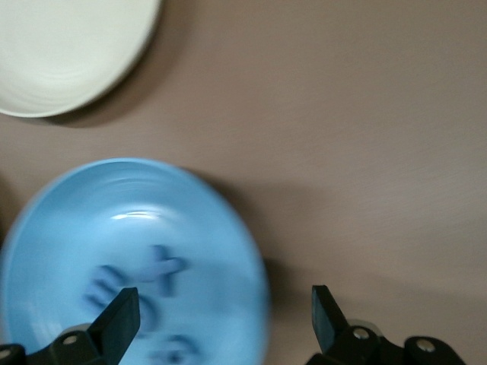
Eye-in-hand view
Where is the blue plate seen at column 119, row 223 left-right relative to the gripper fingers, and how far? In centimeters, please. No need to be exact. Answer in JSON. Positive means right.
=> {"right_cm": -8}
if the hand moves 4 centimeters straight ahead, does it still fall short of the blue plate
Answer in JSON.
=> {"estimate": true}
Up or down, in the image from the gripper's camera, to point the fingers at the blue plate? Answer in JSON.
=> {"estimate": "up"}
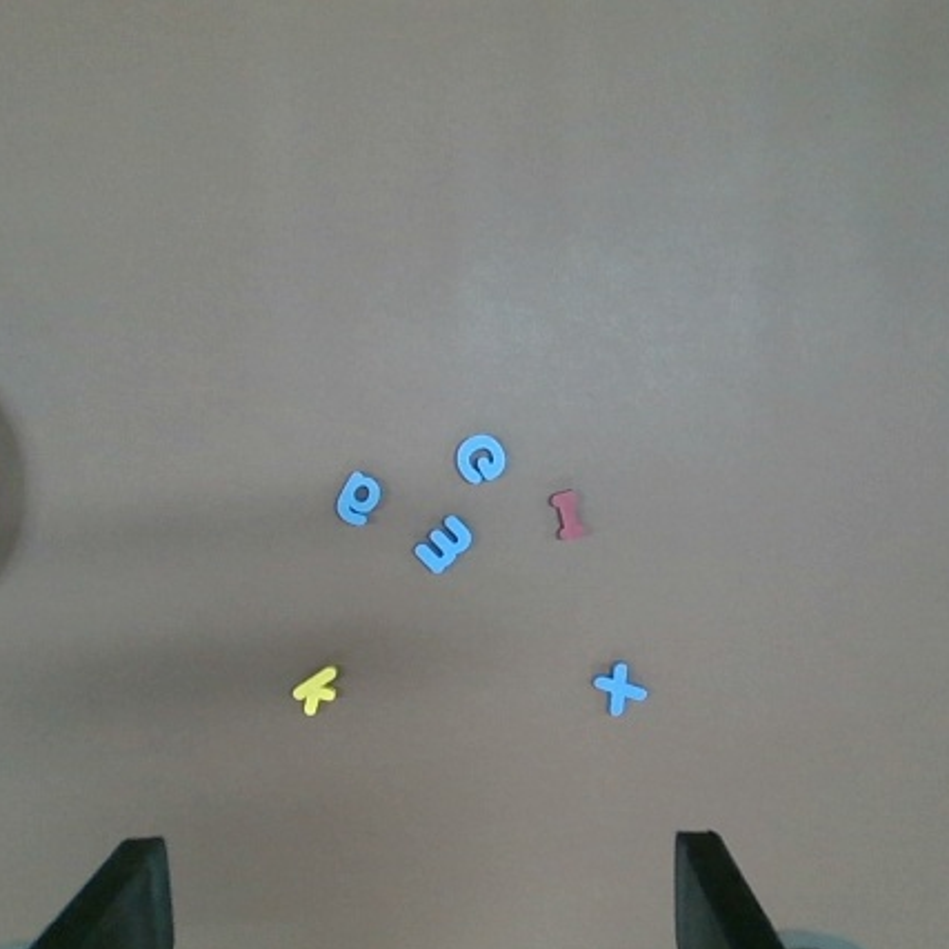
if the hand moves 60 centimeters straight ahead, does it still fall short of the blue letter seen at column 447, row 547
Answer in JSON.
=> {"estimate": false}
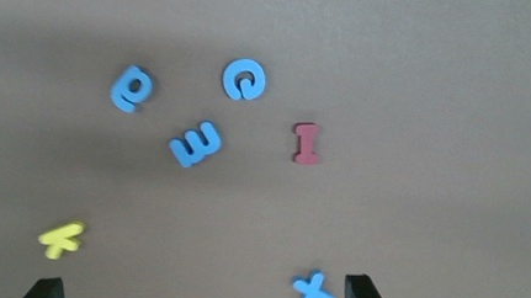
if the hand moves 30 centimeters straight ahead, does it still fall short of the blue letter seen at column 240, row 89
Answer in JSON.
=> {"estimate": false}
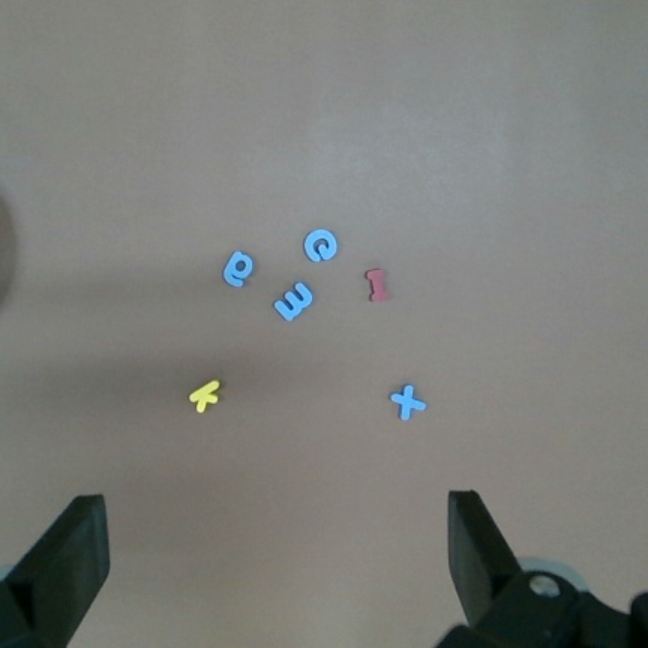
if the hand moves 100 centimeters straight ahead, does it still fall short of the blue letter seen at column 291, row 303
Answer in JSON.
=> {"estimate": false}
